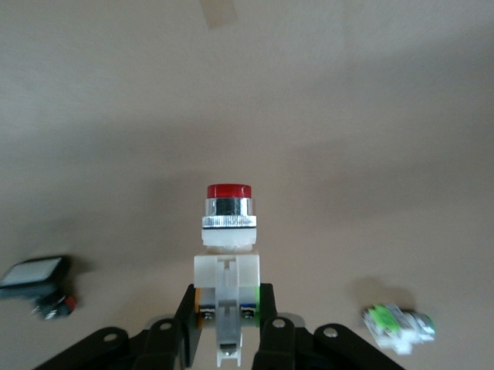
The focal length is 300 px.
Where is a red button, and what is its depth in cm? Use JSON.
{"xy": [218, 190], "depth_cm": 15.0}
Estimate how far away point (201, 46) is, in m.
0.228
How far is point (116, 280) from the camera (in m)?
0.295
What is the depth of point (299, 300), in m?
0.314
